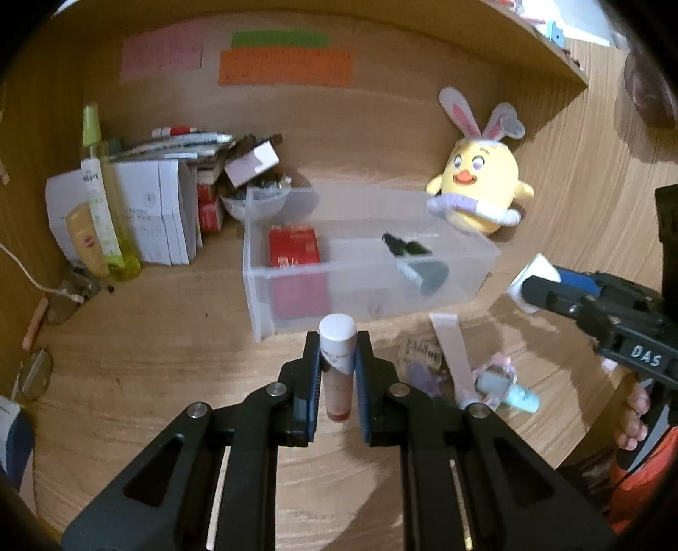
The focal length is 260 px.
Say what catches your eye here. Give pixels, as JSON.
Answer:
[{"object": "clear bin", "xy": [475, 271]}]

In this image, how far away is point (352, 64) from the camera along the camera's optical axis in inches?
12.41

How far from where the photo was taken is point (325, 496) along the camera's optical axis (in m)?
0.122

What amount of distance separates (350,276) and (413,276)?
6.3cm

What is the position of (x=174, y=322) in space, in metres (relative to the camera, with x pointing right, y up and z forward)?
(-0.162, -0.048, 0.216)

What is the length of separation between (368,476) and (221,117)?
0.466 meters

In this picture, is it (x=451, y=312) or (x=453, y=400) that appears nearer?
(x=453, y=400)

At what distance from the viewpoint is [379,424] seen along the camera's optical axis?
0.217 feet

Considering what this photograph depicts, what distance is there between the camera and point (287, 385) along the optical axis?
0.082m

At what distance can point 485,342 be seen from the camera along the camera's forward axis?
0.787 ft

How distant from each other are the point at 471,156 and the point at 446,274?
0.863 feet

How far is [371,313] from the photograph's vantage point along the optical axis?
0.806 ft

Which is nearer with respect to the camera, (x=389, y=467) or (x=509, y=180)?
(x=389, y=467)

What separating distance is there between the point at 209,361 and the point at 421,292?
0.207 m

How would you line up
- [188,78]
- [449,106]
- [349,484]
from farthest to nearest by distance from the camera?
[449,106], [188,78], [349,484]

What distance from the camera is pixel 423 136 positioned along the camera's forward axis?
423mm

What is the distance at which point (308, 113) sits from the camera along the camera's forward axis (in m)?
0.356

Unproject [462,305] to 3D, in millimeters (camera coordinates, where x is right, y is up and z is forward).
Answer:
(147, -38, 283)
